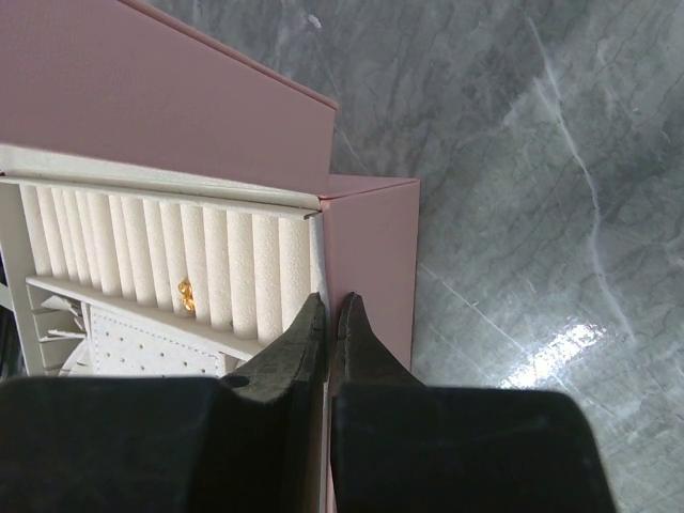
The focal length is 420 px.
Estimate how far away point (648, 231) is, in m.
0.154
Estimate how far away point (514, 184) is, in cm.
17.4
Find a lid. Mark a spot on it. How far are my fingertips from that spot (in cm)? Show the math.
Where the fingertips would meet: pixel (334, 306), depth ≈ 14.9 cm
Lid: pixel (110, 80), depth ≈ 8.4 cm
Ahead = object depth − fingertip depth = 8.4 − 14.9 = -6.5 cm
Right of the fingertips ≈ -4.3 cm
Down from the fingertips ≈ -5.4 cm
Straight-line distance = √(ahead² + right² + down²) = √((-6.5)² + (-4.3)² + (-5.4)²) = 9.5 cm
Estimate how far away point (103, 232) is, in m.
0.219
